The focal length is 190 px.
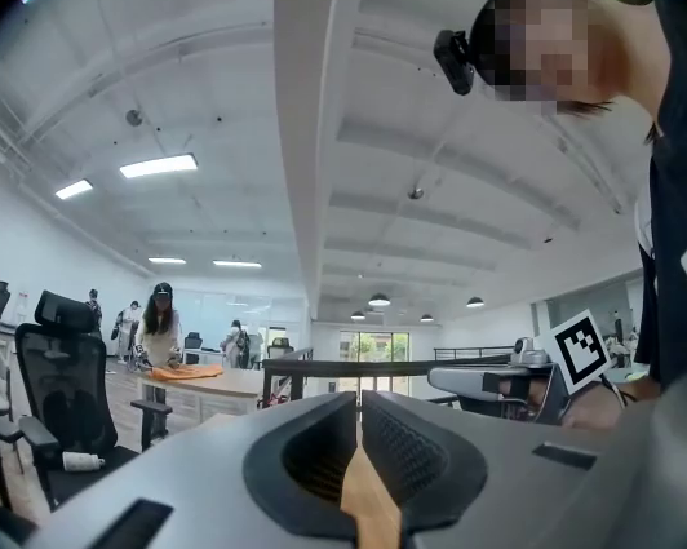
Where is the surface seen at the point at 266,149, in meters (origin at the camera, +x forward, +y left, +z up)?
(2.786, 1.236, 2.003)

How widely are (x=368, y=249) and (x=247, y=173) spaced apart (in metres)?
3.495

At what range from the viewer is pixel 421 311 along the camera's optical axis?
7.264 m

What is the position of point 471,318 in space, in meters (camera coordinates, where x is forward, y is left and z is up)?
(6.072, -4.637, -1.536)

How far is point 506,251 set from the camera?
504.6 centimetres

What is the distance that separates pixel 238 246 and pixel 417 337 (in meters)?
6.961

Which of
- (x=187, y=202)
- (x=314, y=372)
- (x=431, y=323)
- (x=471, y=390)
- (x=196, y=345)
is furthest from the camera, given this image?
(x=431, y=323)

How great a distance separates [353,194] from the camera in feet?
12.417

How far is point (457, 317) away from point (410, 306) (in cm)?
191.2

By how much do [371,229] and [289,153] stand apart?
3.865m

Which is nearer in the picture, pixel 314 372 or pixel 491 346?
pixel 314 372

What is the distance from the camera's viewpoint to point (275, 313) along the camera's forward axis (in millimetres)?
5927

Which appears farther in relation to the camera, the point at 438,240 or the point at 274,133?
the point at 438,240

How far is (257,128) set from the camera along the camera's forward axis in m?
2.416

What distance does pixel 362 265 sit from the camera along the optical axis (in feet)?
20.928

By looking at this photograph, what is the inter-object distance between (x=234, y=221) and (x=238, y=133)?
8.271 ft

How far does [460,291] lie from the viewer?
6694mm

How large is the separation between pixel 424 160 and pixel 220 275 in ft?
20.697

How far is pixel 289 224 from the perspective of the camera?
4.773 m

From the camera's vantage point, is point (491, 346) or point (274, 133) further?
point (491, 346)

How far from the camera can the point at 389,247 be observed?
18.026 ft

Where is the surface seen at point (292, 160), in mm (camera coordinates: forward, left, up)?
(1183, 337, 743)

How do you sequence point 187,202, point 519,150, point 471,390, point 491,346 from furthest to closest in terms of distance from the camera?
point 491,346, point 187,202, point 519,150, point 471,390
